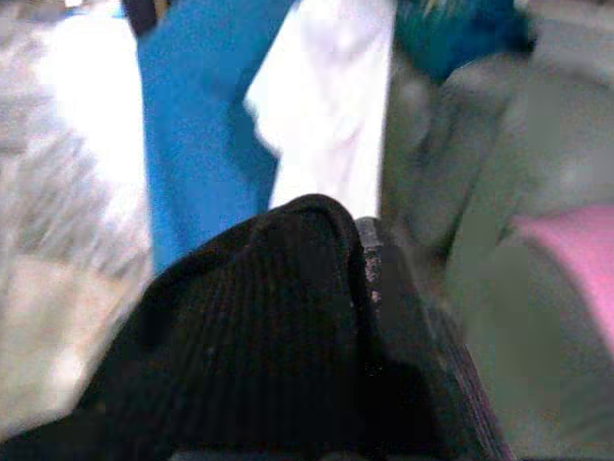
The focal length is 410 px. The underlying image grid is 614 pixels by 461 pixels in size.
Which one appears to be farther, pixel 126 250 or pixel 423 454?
pixel 126 250

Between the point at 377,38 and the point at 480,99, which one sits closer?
the point at 377,38

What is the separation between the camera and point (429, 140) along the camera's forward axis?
1052mm

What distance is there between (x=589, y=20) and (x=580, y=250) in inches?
19.99

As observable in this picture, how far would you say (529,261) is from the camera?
678 millimetres

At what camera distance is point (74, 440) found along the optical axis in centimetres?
6.1

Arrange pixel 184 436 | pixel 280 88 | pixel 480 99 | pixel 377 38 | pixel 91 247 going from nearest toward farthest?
pixel 184 436, pixel 280 88, pixel 377 38, pixel 480 99, pixel 91 247

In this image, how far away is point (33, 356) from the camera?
888mm

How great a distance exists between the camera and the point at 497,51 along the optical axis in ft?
3.280

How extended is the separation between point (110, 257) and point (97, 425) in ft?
3.743

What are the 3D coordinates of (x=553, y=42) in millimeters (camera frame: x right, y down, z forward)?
(551, -421, 905)

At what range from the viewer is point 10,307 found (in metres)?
0.963

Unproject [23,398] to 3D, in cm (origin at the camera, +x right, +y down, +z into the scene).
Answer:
(-58.4, 34.6, 83.1)

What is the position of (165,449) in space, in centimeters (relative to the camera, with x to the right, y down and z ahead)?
(-2.1, 3.2, 6.0)

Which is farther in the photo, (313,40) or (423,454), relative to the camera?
(313,40)

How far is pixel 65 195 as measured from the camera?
4.061ft

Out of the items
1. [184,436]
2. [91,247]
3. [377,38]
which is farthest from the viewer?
[91,247]

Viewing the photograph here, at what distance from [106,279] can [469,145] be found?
0.945 metres

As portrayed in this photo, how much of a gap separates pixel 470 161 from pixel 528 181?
22.5 cm

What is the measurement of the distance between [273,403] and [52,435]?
34 mm

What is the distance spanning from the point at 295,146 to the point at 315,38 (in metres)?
0.138

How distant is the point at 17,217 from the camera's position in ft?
3.796

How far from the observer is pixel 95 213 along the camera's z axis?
3.927 feet
